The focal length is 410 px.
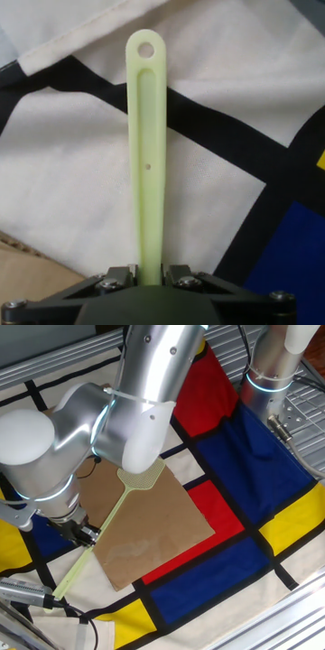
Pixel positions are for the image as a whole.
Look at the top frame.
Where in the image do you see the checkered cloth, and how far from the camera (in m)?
[45,172], 0.199 m

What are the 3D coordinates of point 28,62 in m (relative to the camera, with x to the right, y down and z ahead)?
(-0.065, -0.048, 0.197)

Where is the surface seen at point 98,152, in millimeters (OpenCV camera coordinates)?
(-32, -5, 200)

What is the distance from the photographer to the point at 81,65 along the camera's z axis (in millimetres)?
206

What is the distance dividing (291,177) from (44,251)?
12.8 centimetres

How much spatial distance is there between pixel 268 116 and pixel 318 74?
31 millimetres

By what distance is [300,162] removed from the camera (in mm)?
203

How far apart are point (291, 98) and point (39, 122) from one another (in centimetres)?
12.3

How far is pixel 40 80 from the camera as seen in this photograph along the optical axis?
0.205m

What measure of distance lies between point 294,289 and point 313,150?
6.9cm

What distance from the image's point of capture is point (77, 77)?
206mm

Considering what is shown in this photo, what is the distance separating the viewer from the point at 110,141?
0.657 ft

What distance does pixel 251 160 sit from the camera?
20.3cm

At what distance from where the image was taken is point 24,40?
0.198 meters

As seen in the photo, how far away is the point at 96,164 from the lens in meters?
0.200
